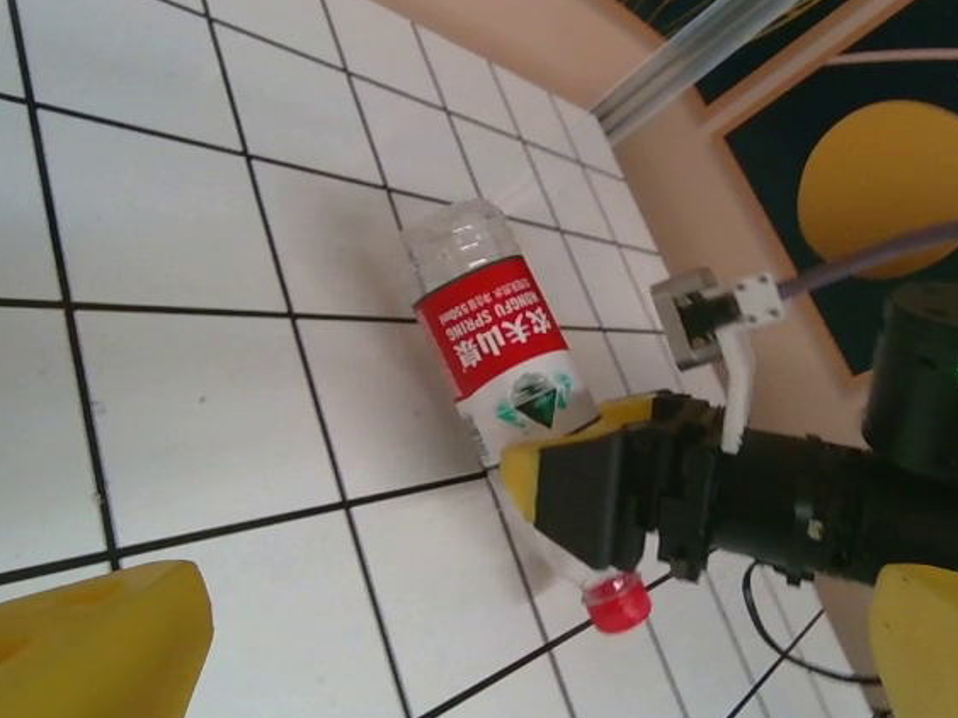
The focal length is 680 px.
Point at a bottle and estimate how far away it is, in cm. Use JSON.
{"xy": [485, 313], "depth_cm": 31.6}
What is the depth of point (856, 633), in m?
0.690
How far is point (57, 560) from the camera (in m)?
0.223
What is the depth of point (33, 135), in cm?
28.4
